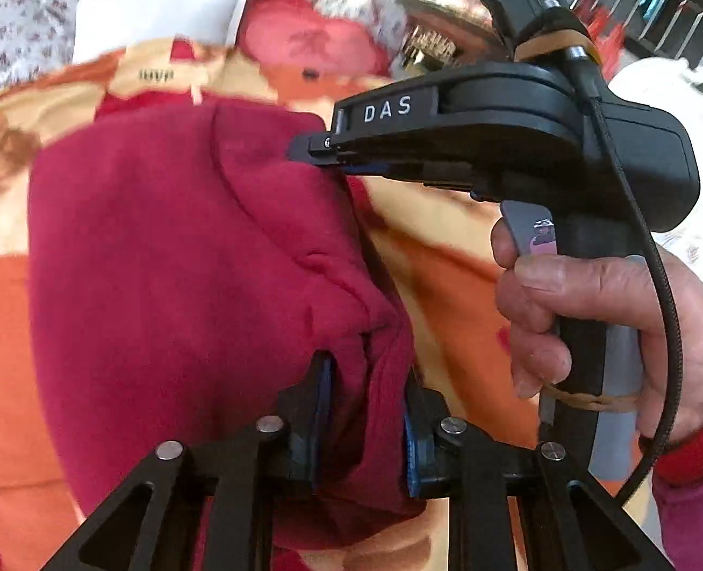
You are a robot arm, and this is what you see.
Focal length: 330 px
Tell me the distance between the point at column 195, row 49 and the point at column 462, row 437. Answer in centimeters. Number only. 54.1
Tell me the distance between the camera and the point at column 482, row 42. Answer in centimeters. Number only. 80.7
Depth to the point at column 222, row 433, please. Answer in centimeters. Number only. 10.6
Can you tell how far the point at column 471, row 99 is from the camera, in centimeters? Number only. 6.2
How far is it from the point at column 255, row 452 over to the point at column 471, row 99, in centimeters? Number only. 9.6
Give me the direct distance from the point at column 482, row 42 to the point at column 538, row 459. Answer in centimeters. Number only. 118.7
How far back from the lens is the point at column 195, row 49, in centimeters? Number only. 35.4
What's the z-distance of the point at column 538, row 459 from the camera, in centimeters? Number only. 6.7
